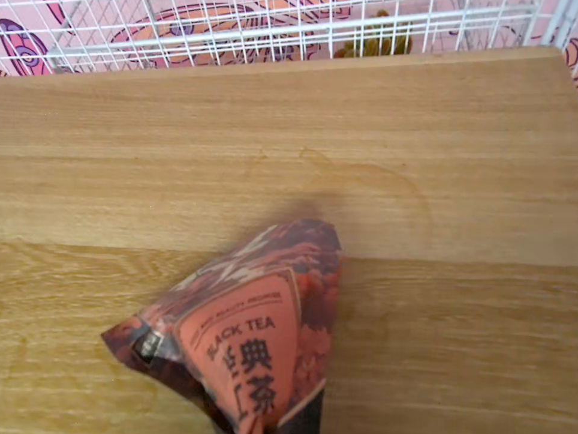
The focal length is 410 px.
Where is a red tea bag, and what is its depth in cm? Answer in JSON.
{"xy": [231, 340], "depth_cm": 8.9}
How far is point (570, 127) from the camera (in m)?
0.141
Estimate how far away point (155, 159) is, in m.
0.163
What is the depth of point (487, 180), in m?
0.134
